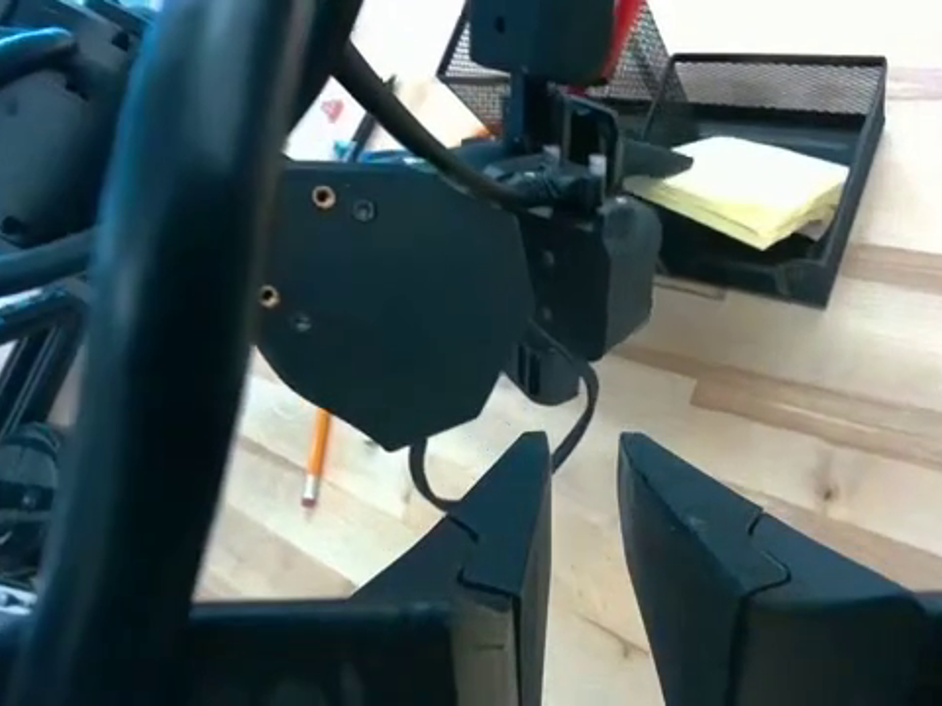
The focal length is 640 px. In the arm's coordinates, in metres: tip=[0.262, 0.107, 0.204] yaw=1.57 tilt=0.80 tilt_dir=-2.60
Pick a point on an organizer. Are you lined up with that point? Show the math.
Organizer: pixel (799, 100)
Where the gripper would land if it went straight down: (782, 518)
Offset right in the picture ≈ 0.032 m
Offset up in the picture ≈ 0.213 m
Picture right, in the arm's axes = (cos(yaw), sin(yaw)) = (cos(1.57), sin(1.57)) = (0.001, 1.000)
Picture up, in the arm's axes = (-sin(yaw), cos(yaw)) = (-1.000, 0.001)
Move = offset right · picture right + offset up · picture up = 0.032 · (0.001, 1.000) + 0.213 · (-1.000, 0.001) = (-0.213, 0.032) m
Goal = tip + move = (0.262, 0.107) + (-0.213, 0.032) = (0.049, 0.139) m
Distance to move = √((-0.213)² + 0.032²) = 0.215 m
Lined up (within 0.02 m)? 0.215 ≥ 0.02, so no
